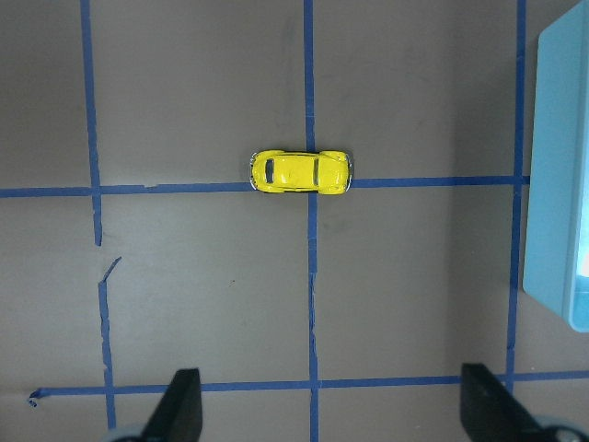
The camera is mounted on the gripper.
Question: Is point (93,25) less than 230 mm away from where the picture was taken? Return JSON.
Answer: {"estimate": false}

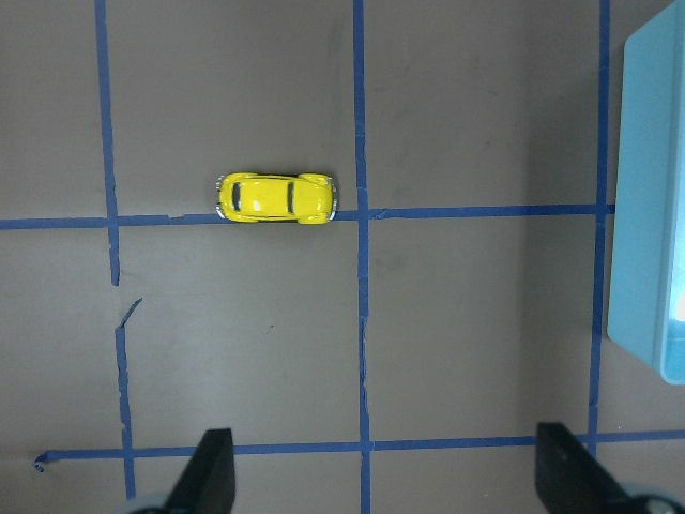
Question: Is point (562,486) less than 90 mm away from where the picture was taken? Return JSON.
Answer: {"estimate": false}

